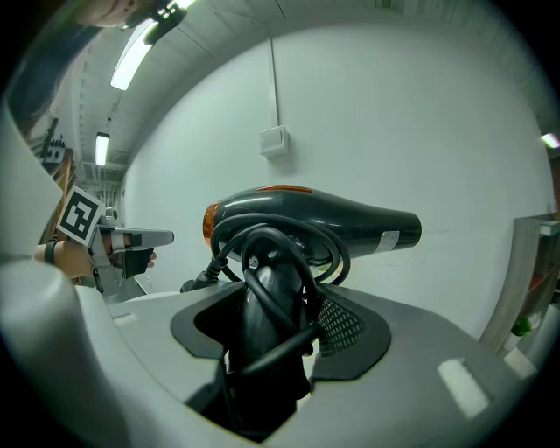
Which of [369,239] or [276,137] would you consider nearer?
[369,239]

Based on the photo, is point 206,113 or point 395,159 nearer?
point 395,159

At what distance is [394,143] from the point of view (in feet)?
0.881

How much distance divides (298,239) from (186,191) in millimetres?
768

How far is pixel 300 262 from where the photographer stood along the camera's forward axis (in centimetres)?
9.5

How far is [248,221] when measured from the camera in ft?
0.340

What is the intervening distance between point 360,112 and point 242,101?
48.7cm

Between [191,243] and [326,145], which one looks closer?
[326,145]

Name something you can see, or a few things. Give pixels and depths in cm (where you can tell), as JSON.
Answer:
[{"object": "black cord", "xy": [300, 263]}, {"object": "hair dryer", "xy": [314, 220], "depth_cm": 10.7}]

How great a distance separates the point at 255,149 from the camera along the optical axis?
0.442 meters

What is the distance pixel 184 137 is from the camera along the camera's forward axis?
66.0 cm

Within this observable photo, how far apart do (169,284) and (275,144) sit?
126.0 centimetres

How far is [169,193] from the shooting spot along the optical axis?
2.410 ft

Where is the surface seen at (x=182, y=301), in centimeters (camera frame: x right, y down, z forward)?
(-5.9, 4.8, 6.1)

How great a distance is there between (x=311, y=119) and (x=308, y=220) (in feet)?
1.366

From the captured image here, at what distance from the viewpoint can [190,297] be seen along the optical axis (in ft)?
0.218

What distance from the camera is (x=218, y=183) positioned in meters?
0.521

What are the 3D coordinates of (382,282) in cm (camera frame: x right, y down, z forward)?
(28.6, 17.3, 29.6)
